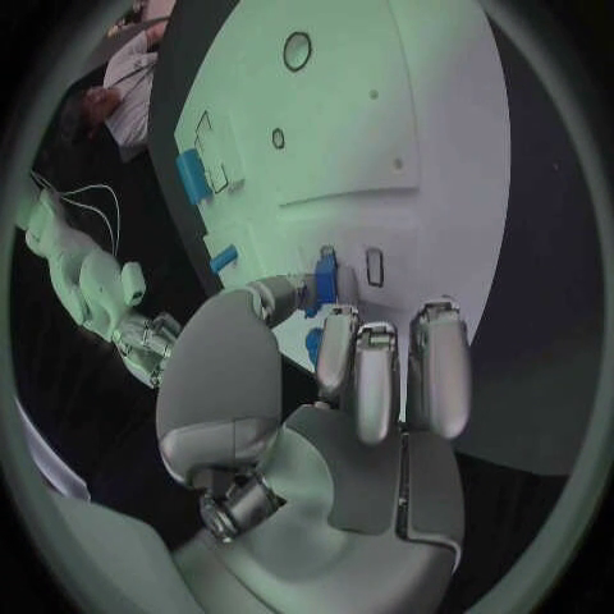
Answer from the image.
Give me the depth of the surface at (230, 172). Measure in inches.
Its depth is about 5.5 inches.
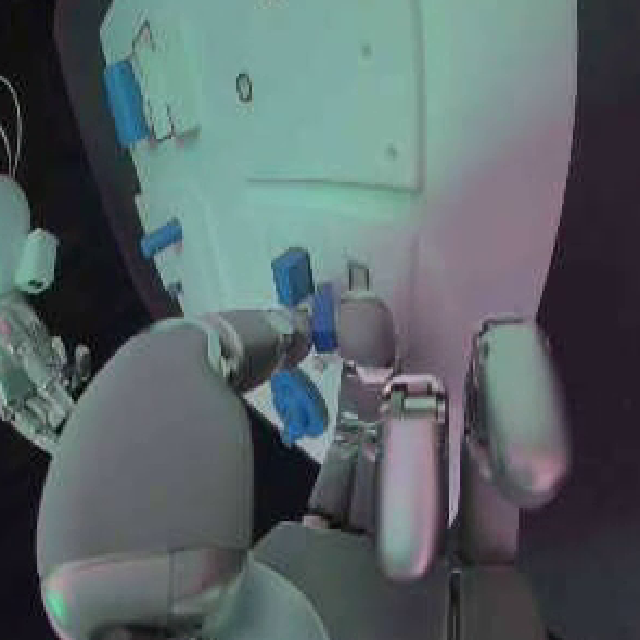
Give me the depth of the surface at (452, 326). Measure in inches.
Its depth is about 4.9 inches.
